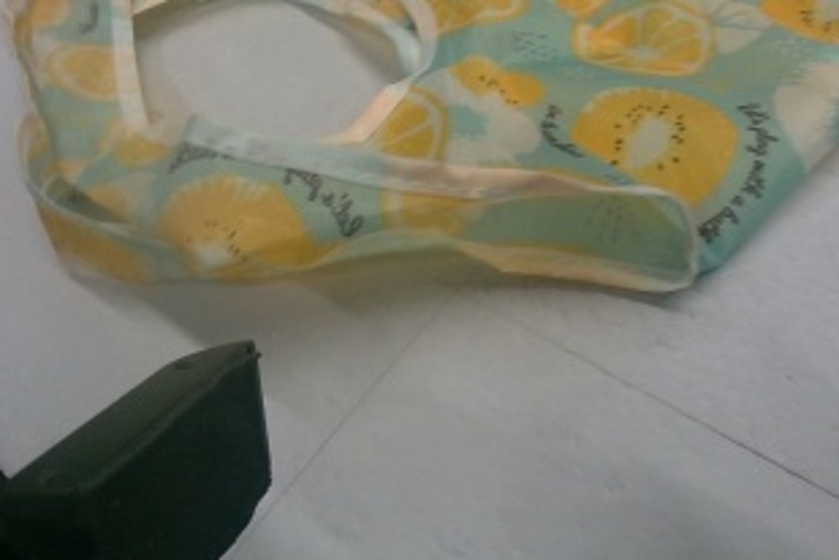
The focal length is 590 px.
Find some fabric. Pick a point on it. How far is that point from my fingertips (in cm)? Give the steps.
Where the fingertips would meet: at (548, 360), depth ≈ 11.2 cm
Fabric: at (595, 134), depth ≈ 17.2 cm
Ahead = object depth - fingertip depth = 17.2 - 11.2 = 6.0 cm
Right of the fingertips ≈ 1.9 cm
Down from the fingertips ≈ -6.2 cm
Straight-line distance = √(ahead² + right² + down²) = √(6.0² + 1.9² + (-6.2)²) = 8.8 cm
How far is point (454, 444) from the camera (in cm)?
14.4
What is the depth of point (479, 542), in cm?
13.2
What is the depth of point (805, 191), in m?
0.173
